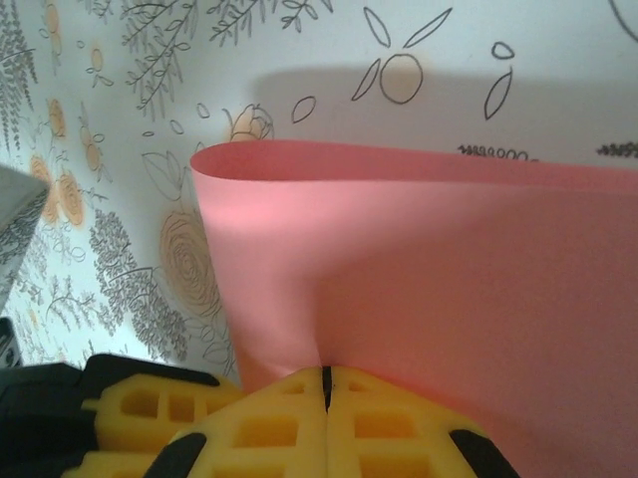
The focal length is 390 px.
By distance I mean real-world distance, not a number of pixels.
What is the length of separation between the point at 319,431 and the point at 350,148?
0.184 ft

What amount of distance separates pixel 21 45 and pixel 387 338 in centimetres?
23.4

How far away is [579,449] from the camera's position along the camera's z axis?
0.069m

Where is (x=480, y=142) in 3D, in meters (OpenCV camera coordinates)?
(0.028, -0.017, 0.069)

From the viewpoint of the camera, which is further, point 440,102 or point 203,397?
point 203,397

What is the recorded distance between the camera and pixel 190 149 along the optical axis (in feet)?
0.406

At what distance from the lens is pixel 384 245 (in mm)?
78

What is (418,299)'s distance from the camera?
0.078 metres

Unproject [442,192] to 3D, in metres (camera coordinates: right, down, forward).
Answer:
(0.021, -0.008, 0.069)

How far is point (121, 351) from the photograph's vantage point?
202 millimetres

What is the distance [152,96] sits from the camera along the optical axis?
13.1 cm

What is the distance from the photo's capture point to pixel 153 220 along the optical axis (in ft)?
0.489

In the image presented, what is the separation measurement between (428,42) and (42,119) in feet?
0.696

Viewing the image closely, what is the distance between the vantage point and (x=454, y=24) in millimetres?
67

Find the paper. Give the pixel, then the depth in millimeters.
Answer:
(419, 250), 74 millimeters

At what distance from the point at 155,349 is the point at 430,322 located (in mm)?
141

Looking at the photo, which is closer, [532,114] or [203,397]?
[532,114]

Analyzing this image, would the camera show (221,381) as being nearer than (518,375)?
No
